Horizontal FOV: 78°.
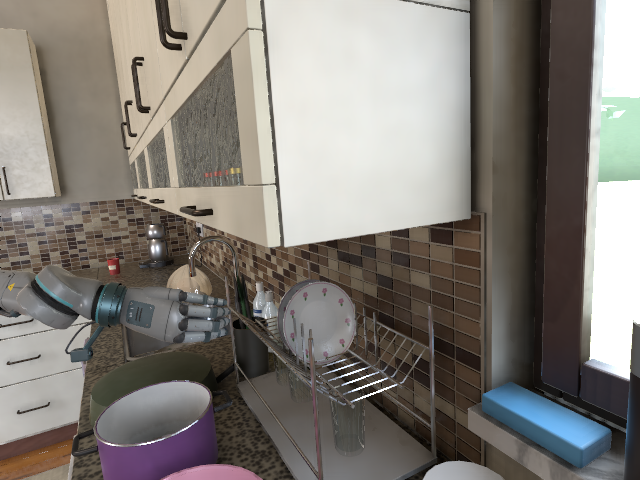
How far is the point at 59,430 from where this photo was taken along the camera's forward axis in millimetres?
2306

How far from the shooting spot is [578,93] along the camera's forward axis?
51.8cm

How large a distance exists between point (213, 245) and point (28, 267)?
1338 mm

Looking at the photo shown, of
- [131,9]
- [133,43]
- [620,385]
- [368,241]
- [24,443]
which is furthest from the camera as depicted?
[24,443]

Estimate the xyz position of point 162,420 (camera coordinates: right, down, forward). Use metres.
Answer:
(-0.333, 0.382, 0.835)

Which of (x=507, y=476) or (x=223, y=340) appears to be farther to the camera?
(x=223, y=340)

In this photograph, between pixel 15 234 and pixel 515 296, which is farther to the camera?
pixel 15 234

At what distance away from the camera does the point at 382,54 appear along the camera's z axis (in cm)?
49.7

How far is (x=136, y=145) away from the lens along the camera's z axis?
2.070 m

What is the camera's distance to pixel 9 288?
56.0 centimetres

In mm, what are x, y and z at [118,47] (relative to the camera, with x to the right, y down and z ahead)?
(-1123, -1072, 2197)

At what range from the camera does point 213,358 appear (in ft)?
3.969

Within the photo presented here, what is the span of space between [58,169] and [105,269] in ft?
2.371

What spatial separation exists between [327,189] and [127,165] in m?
2.727

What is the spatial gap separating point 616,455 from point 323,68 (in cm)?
61.2

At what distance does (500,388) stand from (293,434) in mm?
420

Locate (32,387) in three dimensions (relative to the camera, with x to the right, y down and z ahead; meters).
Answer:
(-1.595, 0.818, 2.188)

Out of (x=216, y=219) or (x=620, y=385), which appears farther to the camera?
(x=216, y=219)

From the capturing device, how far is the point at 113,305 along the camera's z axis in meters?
0.556

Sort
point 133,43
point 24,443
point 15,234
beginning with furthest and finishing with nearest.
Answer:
point 15,234, point 24,443, point 133,43

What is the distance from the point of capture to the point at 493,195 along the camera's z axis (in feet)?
1.893

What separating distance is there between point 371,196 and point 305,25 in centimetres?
21.4

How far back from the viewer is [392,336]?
2.730ft
